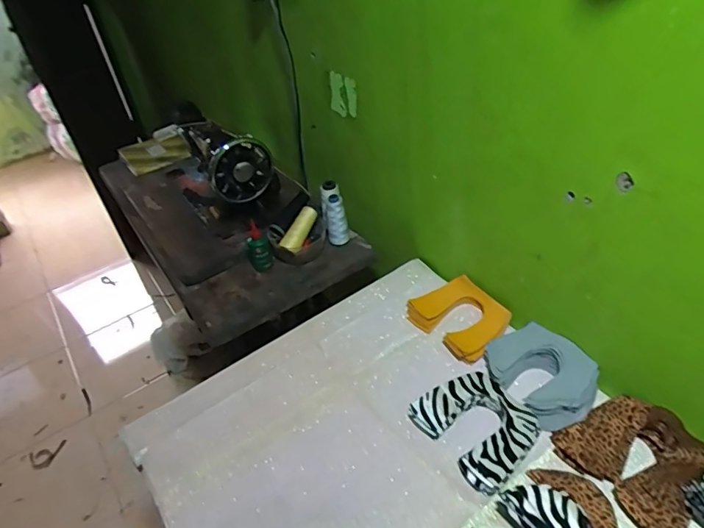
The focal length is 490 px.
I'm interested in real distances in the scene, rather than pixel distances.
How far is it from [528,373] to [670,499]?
239mm

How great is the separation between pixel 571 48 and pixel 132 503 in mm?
1528

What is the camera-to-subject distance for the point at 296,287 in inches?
39.37

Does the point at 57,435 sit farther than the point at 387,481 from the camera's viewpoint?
Yes

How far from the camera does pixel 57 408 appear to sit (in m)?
1.655

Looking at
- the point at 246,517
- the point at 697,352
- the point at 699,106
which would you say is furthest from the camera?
the point at 246,517

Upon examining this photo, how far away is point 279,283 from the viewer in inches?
39.42

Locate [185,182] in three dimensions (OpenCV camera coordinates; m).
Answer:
(-0.425, -0.207, 1.257)

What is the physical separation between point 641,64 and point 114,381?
177.0cm

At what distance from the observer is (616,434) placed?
668mm

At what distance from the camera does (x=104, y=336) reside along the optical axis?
1.883 metres

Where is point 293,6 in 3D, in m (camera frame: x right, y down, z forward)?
(-0.113, -0.496, 0.953)

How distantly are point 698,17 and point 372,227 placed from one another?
0.695m

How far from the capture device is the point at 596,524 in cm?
59.1

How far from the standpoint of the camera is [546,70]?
58.8 centimetres

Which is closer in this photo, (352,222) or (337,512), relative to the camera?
(337,512)

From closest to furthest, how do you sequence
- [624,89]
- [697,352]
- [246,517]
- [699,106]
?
[699,106] < [624,89] < [697,352] < [246,517]

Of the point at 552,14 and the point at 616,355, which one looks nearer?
the point at 552,14

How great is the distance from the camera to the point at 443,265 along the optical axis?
3.167 feet

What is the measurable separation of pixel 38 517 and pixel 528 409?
138.9cm

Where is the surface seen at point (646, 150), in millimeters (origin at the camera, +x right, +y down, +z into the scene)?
(317, -122, 531)

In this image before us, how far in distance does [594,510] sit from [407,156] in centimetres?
62.0

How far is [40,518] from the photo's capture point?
1.365 metres
